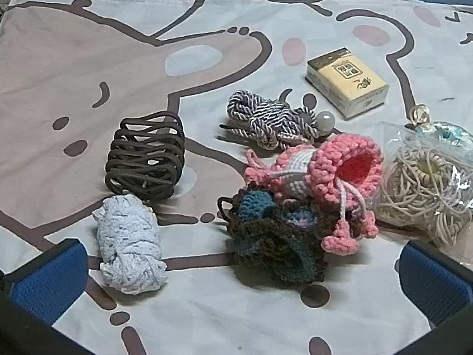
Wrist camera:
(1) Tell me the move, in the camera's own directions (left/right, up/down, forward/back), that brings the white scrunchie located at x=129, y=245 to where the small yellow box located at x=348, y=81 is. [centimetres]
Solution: right: 18.4 centimeters; up: 13.0 centimeters; forward: 13.9 centimeters
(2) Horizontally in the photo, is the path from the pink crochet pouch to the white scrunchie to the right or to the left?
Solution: left
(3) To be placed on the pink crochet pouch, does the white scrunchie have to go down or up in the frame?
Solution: up
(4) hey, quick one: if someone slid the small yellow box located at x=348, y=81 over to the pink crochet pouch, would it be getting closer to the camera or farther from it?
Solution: closer
